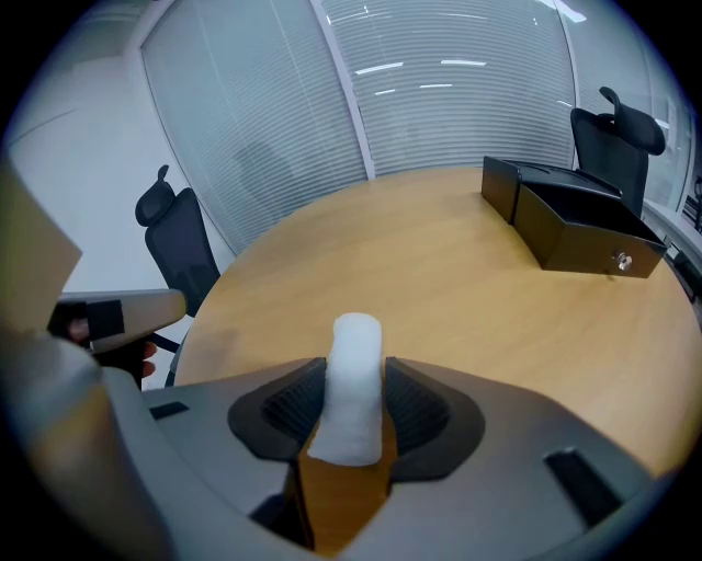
The camera sees pixel column 228, row 374 at a depth of 0.127 m.
Measured from the camera, pixel column 234, row 196 is 0.744 m away.
Weighing pixel column 333, row 363 against pixel column 463, row 208 for camera distance, the nearer is pixel column 333, row 363.
Pixel column 265, row 262 has a depth from the camera of 0.280 m.
